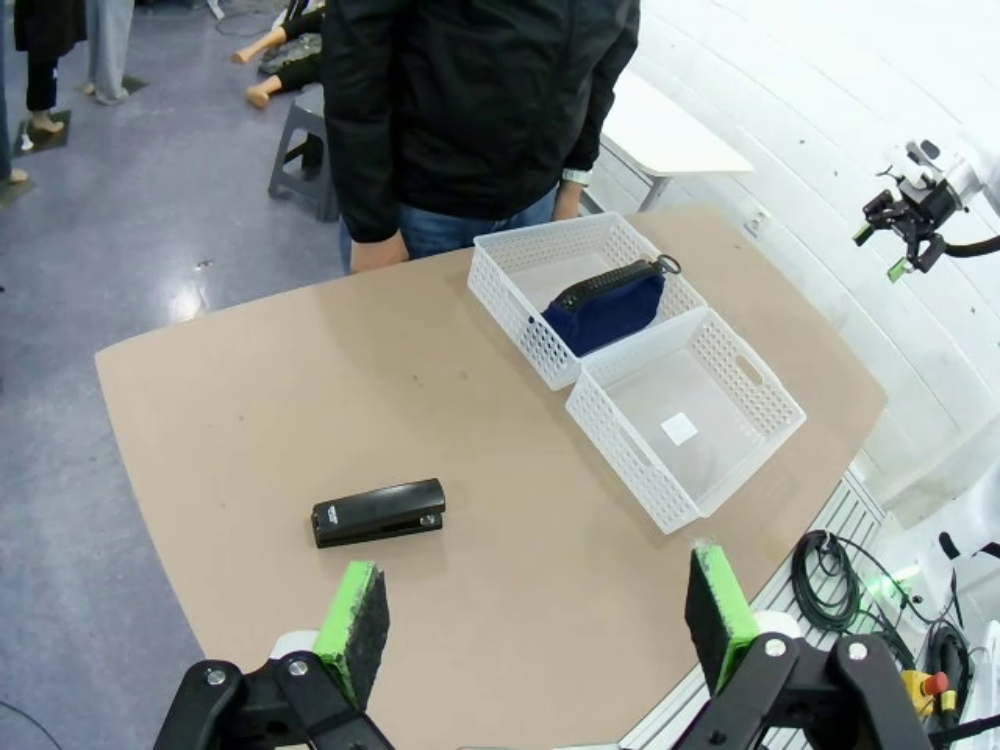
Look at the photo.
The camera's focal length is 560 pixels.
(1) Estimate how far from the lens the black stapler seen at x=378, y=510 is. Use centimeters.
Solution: around 46.5cm
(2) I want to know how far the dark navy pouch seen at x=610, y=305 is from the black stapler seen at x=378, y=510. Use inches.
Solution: around 15.8in
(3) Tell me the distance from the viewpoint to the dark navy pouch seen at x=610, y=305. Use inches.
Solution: around 27.7in
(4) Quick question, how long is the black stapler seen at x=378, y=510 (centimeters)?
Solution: around 11.7cm
